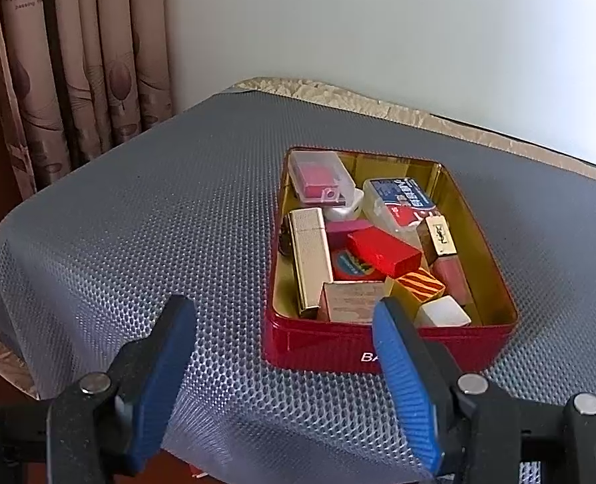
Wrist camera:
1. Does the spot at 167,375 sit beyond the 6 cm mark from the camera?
yes
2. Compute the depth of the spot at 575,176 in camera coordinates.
about 52.3 cm
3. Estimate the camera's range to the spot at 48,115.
about 64.2 cm
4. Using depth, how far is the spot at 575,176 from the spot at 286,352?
about 53.9 cm
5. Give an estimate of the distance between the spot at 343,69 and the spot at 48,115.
about 57.6 cm
